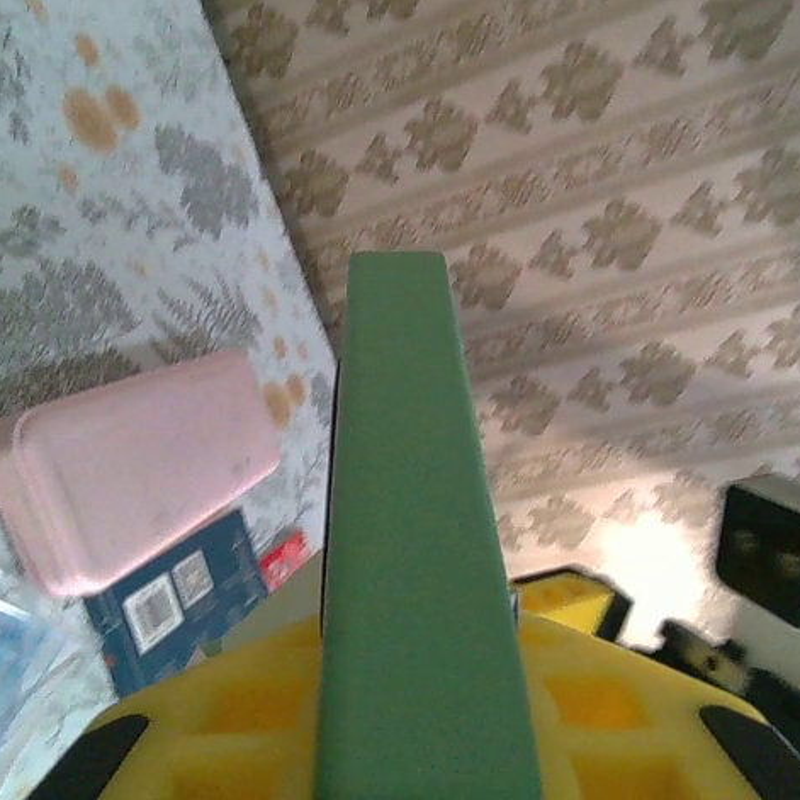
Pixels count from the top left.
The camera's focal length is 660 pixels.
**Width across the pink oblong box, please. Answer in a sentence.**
My estimate is 8.9 centimetres.

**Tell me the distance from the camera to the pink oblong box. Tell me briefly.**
Maybe 31.6 centimetres.

